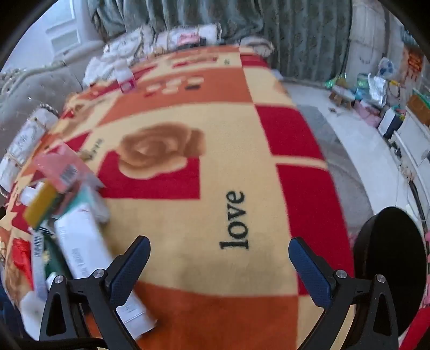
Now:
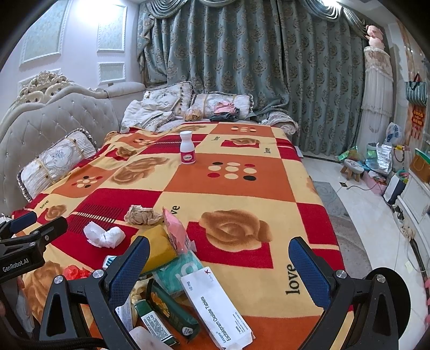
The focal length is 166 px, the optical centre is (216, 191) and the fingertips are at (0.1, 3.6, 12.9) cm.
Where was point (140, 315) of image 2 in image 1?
[46, 278]
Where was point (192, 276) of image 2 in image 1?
[65, 220]
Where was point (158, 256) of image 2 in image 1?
[36, 201]
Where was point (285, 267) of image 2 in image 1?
[223, 196]
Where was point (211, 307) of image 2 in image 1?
[86, 262]
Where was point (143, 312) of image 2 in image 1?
[46, 274]
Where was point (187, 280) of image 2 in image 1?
[60, 225]
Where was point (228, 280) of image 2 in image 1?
[127, 220]
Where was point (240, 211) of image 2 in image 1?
[167, 123]
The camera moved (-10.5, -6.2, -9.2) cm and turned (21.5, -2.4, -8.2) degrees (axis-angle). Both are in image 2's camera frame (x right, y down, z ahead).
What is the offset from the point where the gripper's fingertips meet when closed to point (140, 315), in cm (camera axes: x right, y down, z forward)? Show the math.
Same point in image 1: (46, 278)
Lens distortion: too large to triangulate
Depth by eye ≈ 15.3 cm
Right of the camera ≈ -9.7 cm
Down from the camera ≈ 15.9 cm
Offset = (right, down, depth) - fingertips = (-9.7, 15.9, 15.3) - (0.1, 3.6, 12.9) = (-9.8, 12.3, 2.4) cm
If I closed now, would that point be between the fingertips? no
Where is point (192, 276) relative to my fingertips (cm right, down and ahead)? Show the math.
Same point in image 1: (65, 220)
Lens distortion: too large to triangulate
Depth by eye ≈ 18.8 cm
Right of the camera ≈ -3.1 cm
Down from the camera ≈ 10.7 cm
Offset = (right, down, depth) - fingertips = (-3.1, 10.7, 18.8) - (0.1, 3.6, 12.9) = (-3.2, 7.1, 5.9) cm
If I closed now, would that point be between the fingertips? no
